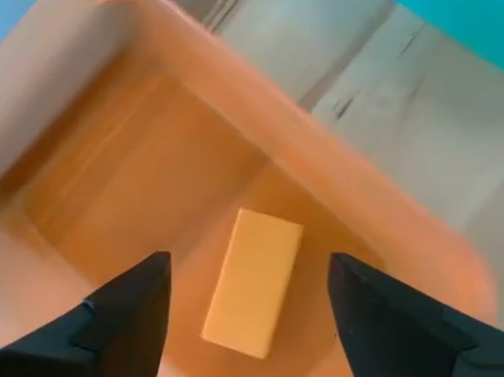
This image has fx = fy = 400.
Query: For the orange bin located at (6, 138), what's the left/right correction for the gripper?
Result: Around 11.0 cm to the left.
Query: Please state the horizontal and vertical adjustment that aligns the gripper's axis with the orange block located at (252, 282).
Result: It's 0.4 cm to the right and 3.8 cm down in the gripper's frame.
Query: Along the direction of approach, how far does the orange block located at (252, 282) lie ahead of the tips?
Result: 5.9 cm from the fingertips.
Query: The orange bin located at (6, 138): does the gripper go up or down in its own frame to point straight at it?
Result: In the gripper's frame, the vertical direction toward the orange bin located at (6, 138) is up.
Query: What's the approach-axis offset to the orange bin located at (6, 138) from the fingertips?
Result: Close to 8.9 cm.
